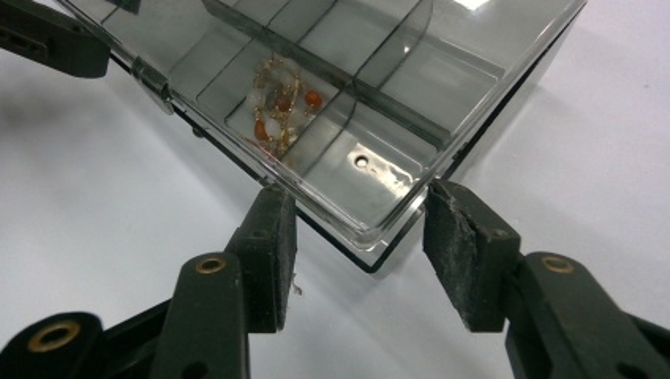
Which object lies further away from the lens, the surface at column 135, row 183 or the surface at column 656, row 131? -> The surface at column 135, row 183.
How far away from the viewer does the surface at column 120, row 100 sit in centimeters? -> 21.3 cm.
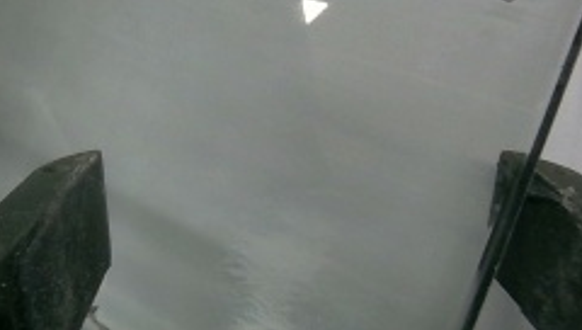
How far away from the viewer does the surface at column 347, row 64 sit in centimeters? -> 12.3 cm.
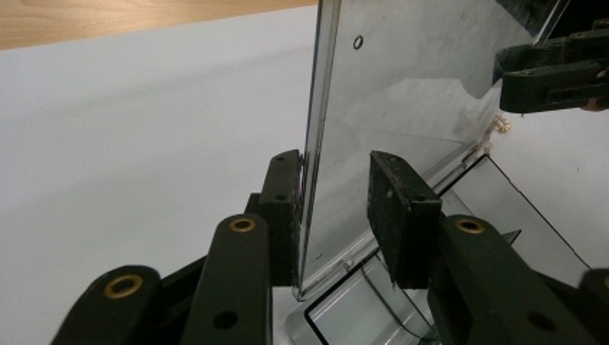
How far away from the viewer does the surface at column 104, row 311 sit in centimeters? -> 5.4 cm.
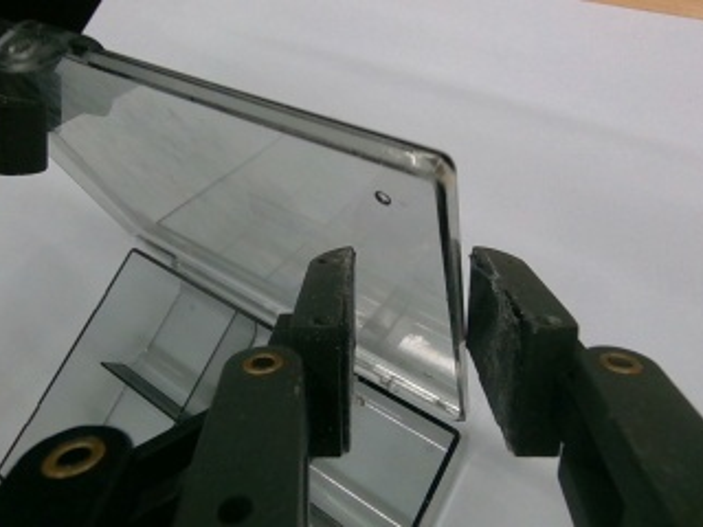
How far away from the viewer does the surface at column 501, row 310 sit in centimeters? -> 8.4 cm.
